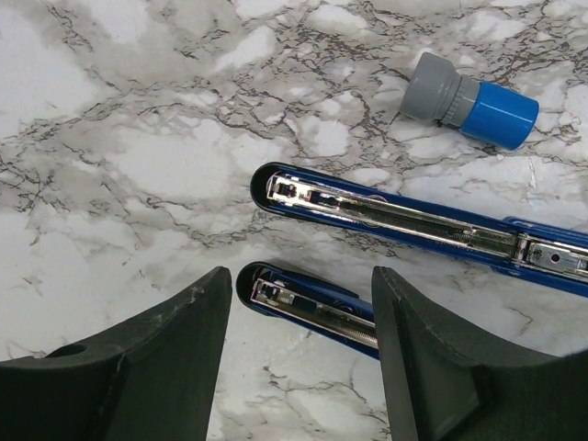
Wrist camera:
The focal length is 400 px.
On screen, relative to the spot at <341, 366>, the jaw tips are higher.
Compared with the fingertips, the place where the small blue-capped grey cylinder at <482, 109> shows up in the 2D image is higher.
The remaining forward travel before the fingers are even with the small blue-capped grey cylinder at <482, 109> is 3.4 inches.
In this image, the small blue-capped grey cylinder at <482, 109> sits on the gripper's right.
